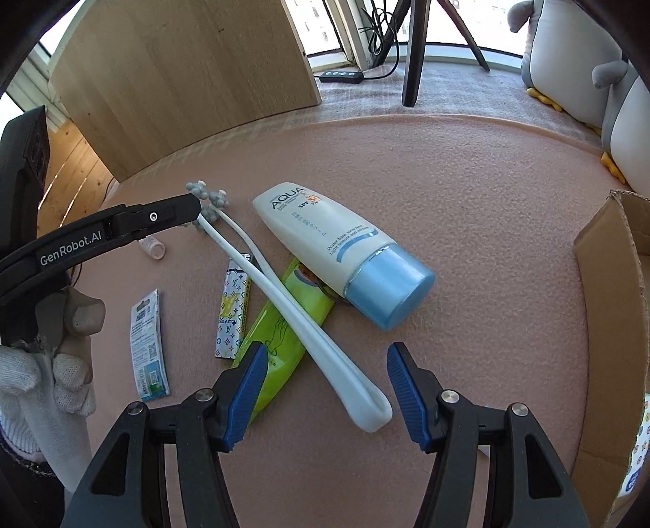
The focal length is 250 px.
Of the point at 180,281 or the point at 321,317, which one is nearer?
the point at 321,317

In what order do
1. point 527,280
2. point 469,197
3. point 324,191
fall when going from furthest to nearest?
point 324,191 → point 469,197 → point 527,280

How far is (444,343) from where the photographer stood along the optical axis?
130mm

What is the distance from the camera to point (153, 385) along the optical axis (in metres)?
0.178

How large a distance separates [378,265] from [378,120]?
0.185m

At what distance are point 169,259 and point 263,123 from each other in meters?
0.212

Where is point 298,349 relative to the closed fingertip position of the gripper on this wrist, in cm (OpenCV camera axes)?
(-1.7, 0.3, 1.3)

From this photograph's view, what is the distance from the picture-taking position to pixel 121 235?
91 millimetres

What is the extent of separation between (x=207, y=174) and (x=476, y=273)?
0.310 meters

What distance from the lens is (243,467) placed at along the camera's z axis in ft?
0.446

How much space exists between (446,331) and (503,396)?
55 millimetres

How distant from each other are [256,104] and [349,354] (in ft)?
1.063

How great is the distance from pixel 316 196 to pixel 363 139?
98mm

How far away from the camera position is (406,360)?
0.096m

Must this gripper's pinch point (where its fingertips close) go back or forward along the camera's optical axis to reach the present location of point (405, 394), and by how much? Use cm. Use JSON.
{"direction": "back", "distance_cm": 4.4}

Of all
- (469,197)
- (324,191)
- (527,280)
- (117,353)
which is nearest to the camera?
(527,280)

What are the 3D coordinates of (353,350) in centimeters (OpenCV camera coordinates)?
(1.6, 4.1, 14.6)

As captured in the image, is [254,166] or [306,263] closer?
[306,263]

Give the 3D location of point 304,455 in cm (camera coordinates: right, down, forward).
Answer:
(-1.3, 10.8, 13.0)

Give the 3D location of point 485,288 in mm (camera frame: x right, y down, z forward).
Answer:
(98, 4, 132)

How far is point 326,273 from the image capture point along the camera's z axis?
13.3 cm

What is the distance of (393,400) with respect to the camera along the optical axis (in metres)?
0.128

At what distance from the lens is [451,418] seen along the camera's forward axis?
2.44 inches

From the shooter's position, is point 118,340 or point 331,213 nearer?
point 331,213

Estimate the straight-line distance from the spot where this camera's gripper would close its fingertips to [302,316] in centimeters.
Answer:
2.3

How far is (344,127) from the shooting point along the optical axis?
0.729 feet

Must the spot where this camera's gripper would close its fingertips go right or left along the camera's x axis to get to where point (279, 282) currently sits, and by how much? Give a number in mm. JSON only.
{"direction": "left", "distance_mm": 31}
